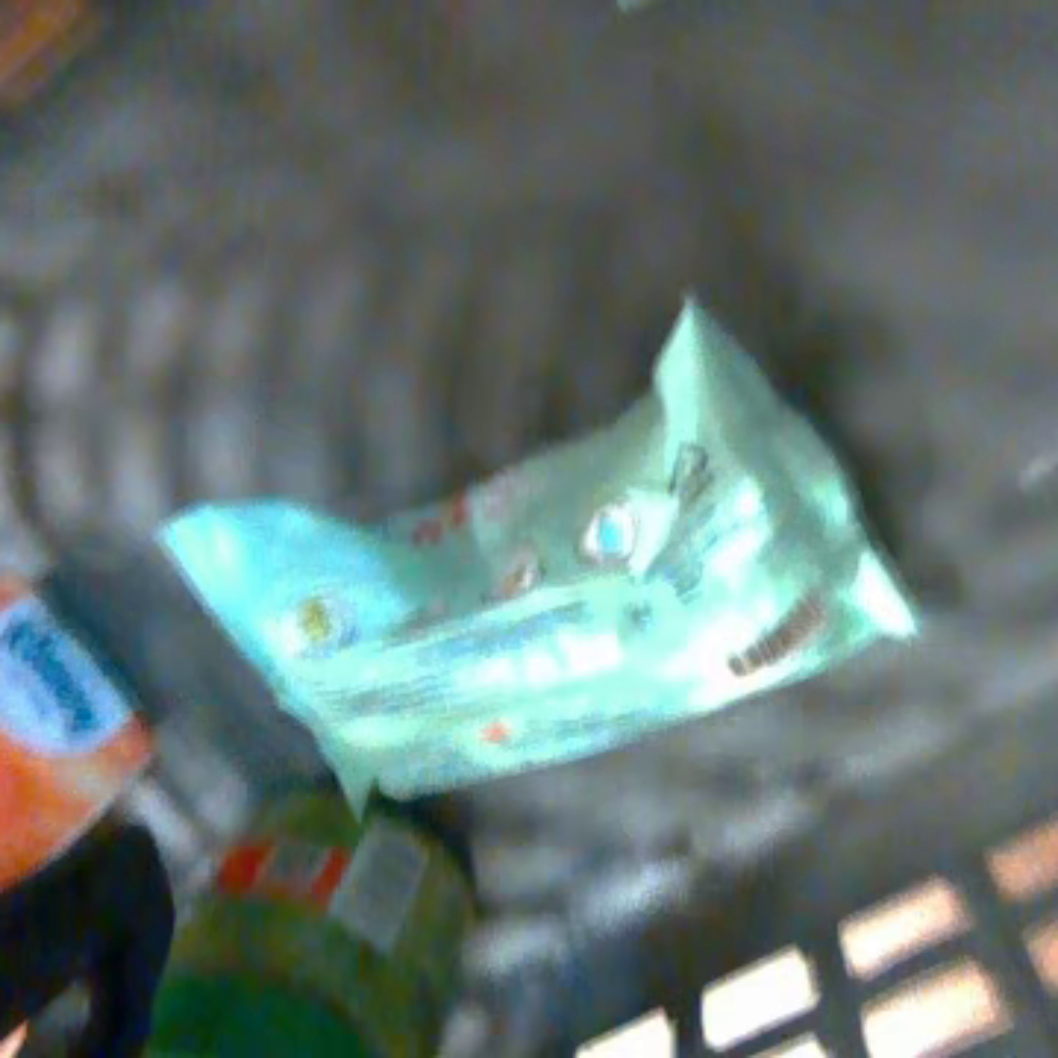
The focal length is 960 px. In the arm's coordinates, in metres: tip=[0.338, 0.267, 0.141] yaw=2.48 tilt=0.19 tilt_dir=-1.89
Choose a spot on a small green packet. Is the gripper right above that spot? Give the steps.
Small green packet: at (636, 583)
Spot straight below the gripper: (670, 593)
Gap right in the image ~ -0.006 m
Gap up in the image ~ 0.001 m
Image right, in the arm's axes = (cos(yaw), sin(yaw)) = (cos(2.48), sin(2.48)) = (-0.789, 0.614)
Image up, in the arm's axes = (-sin(yaw), cos(yaw)) = (-0.614, -0.789)
Move = gap right * image right + gap up * image up = -0.006 * (-0.789, 0.614) + 0.001 * (-0.614, -0.789) = (0.004, -0.004) m
Target = tip + move = (0.338, 0.267) + (0.004, -0.004) = (0.342, 0.263) m
Length of the move = sqrt(0.004**2 + (-0.004)**2) = 0.006 m
Lined up (within 0.02 m)? 0.006 < 0.02, so yes
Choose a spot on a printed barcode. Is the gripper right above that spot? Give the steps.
Printed barcode: at (368, 909)
Spot straight below the gripper: (670, 593)
Gap right in the image ~ -0.058 m
Gap up in the image ~ -0.065 m
Image right, in the arm's axes = (cos(yaw), sin(yaw)) = (cos(2.48), sin(2.48)) = (-0.789, 0.614)
Image up, in the arm's axes = (-sin(yaw), cos(yaw)) = (-0.614, -0.789)
Move = gap right * image right + gap up * image up = -0.058 * (-0.789, 0.614) + (-0.065) * (-0.614, -0.789) = (0.086, 0.016) m
Target = tip + move = (0.338, 0.267) + (0.086, 0.016) = (0.424, 0.283) m
Length of the move = sqrt(0.086**2 + 0.016**2) = 0.087 m
Lined up (within 0.02 m)? 0.087 >= 0.02, so no
